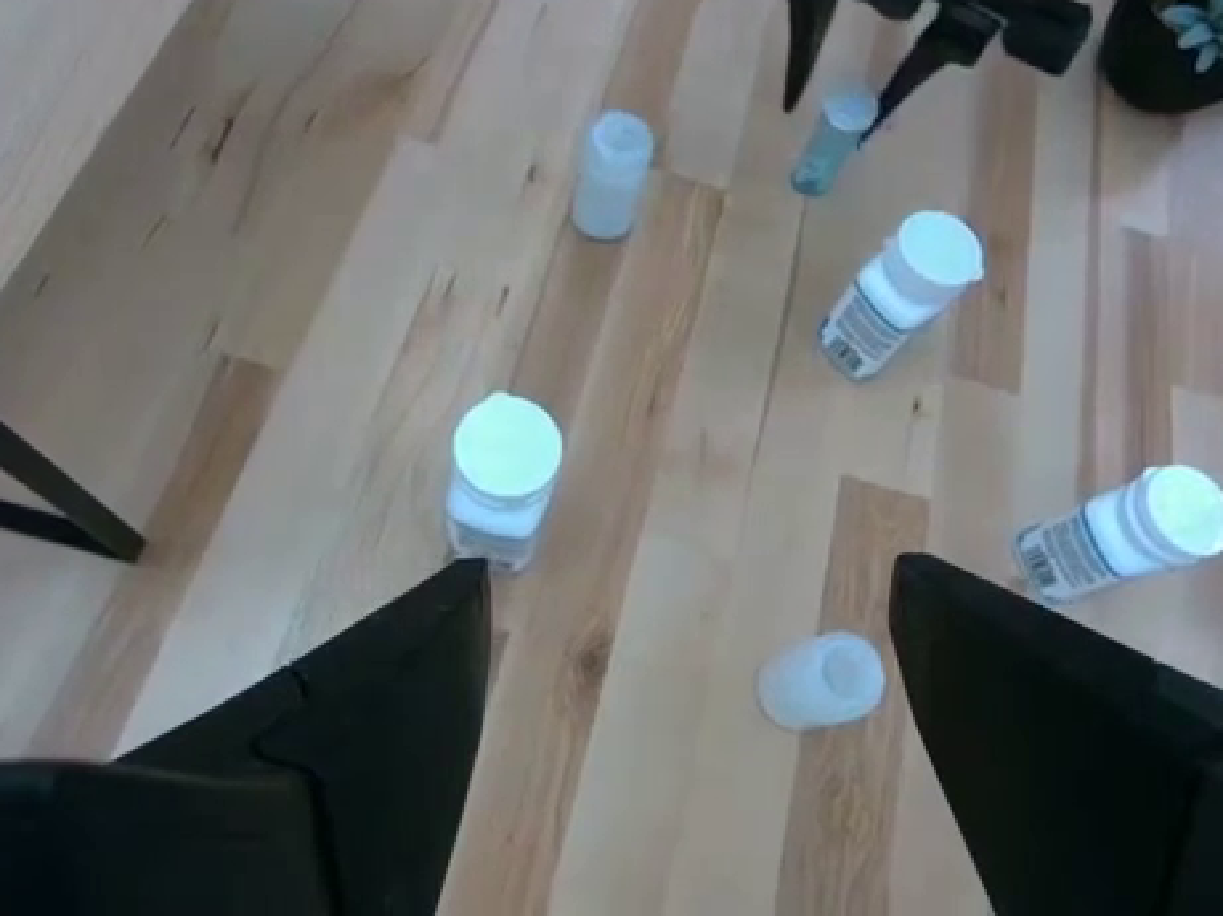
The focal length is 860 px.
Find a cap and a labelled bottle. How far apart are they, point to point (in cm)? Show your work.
Cap: at (508, 439), depth ≈ 30.5 cm
Labelled bottle: at (619, 136), depth ≈ 39.7 cm
Offset in the image plane ≈ 14.6 cm
Depth offset = 39.7 - 30.5 = 9.2 cm
Total distance = sqrt(offset in the image plane^2 + depth offset^2) = sqrt(14.6^2 + 9.2^2) = 17.3 cm
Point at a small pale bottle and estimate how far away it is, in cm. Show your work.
Position in the image: (850, 104)
Edge pixels: (800, 193), (862, 88)
Size in pixels = sqrt((862 - 800)^2 + (193 - 88)^2) = 122 px
Physical size ≈ 6.3 cm
Distance from the camera = focal length * physical size / size in pixels = 860 * 6.3 / 122 = 44.4 cm
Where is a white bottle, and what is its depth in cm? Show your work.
Position in the image: (927, 266)
Edge pixels: (825, 355), (967, 227)
Size in pixels = sqrt((967 - 825)^2 + (355 - 227)^2) = 191 px
Physical size ≈ 8.9 cm
Distance from the camera = focal length * physical size / size in pixels = 860 * 8.9 / 191 = 40.1 cm
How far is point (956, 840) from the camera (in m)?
0.361
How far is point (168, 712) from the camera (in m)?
0.332
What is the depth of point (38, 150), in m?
0.250
